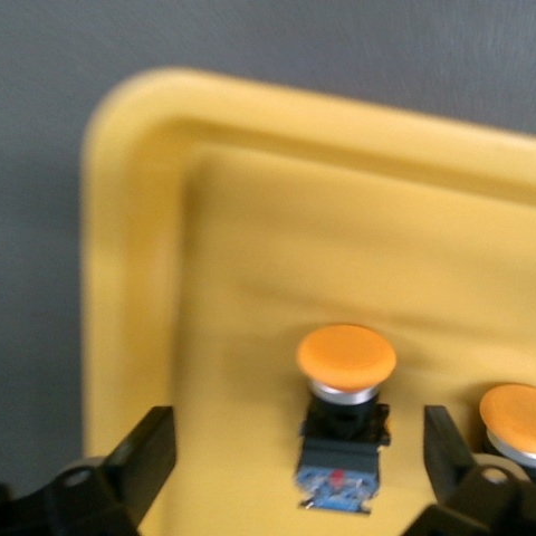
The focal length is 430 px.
<question>After exchanging the two side halves of this picture, would the left half contain the yellow button at (350, 357)?</question>
<answer>yes</answer>
<question>Compared with the spot now at the image centre, does the yellow button at (350, 357) slip out of the picture later or earlier when the camera turns right?</question>
<answer>later</answer>
